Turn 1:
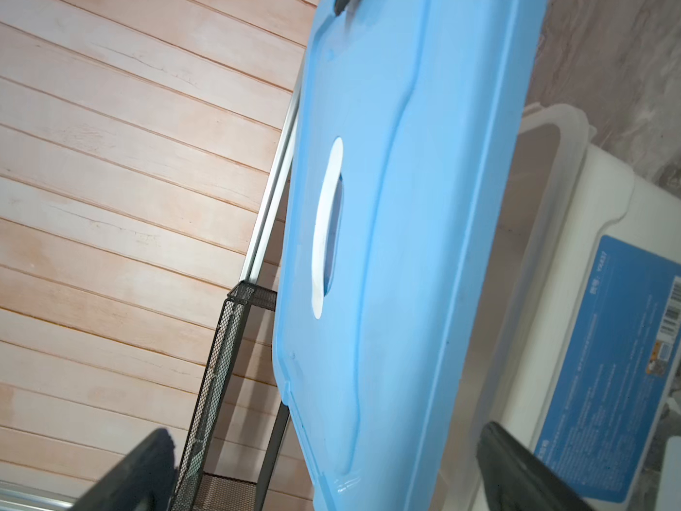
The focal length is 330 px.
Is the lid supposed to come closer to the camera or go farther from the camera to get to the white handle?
farther

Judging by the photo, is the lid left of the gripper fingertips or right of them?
right

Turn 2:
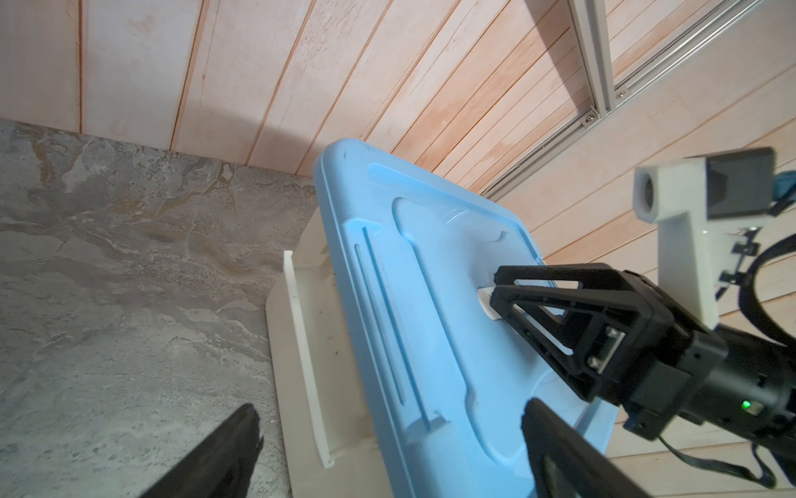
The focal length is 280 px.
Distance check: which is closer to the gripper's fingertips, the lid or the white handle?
lid

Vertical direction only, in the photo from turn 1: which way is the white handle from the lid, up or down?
down

